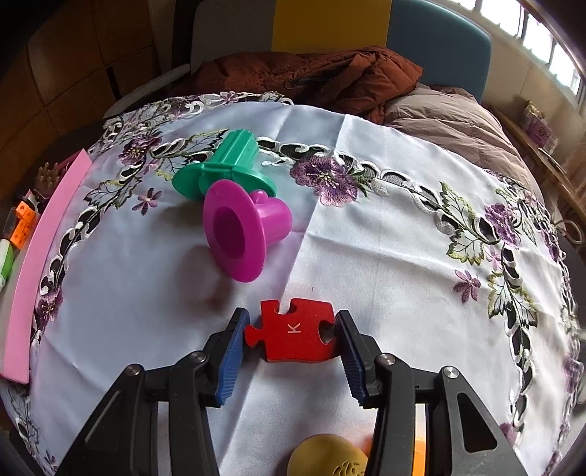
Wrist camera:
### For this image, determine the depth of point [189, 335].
112mm

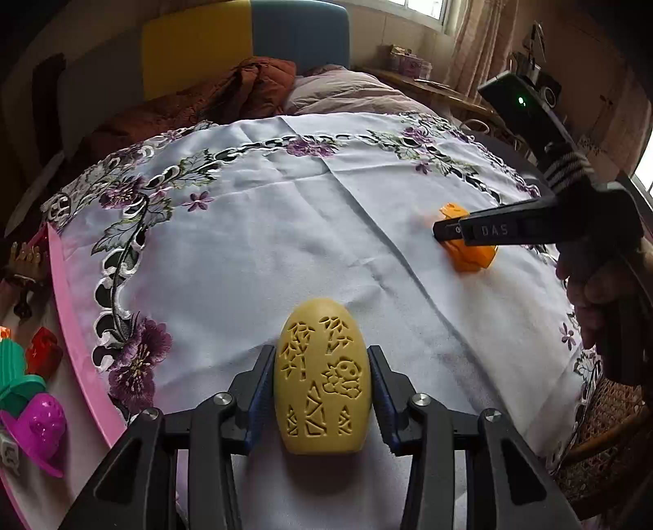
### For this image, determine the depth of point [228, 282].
153mm

